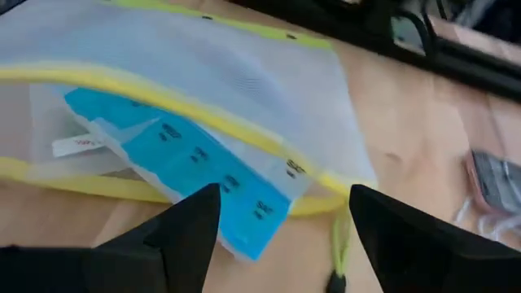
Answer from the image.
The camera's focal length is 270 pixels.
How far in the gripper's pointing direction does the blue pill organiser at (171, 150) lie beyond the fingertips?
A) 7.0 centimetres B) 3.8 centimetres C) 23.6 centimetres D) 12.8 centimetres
A
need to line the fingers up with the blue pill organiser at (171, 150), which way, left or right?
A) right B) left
B
